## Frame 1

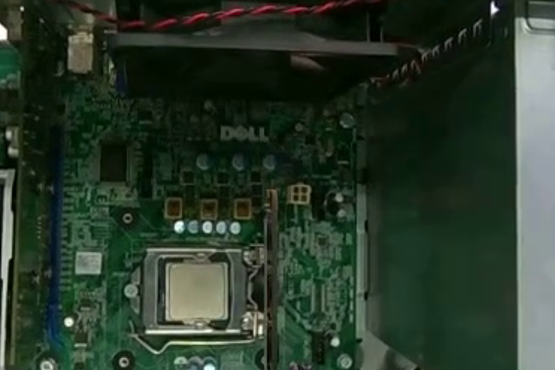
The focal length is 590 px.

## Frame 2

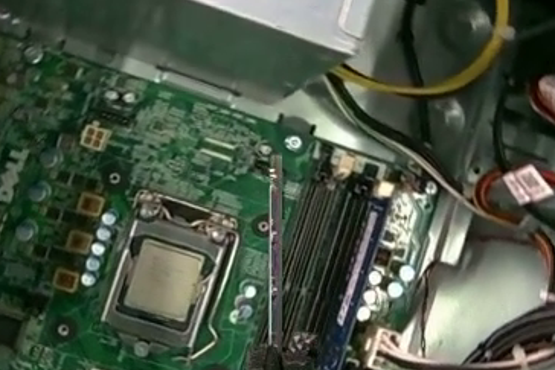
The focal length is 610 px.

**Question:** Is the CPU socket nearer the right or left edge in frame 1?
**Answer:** Left.

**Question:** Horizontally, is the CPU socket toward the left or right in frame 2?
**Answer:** Left.

